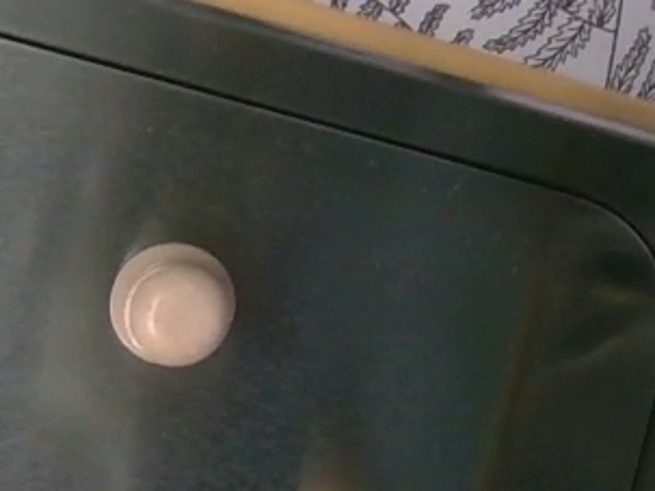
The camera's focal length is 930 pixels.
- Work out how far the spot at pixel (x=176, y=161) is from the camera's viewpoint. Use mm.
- 125mm
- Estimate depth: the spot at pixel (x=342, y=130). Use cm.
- 12.9cm
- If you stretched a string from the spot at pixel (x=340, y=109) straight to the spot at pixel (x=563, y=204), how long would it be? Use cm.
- 3.6cm
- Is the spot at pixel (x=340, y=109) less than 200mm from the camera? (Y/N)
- Y
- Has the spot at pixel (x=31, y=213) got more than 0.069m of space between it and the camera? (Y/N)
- Y
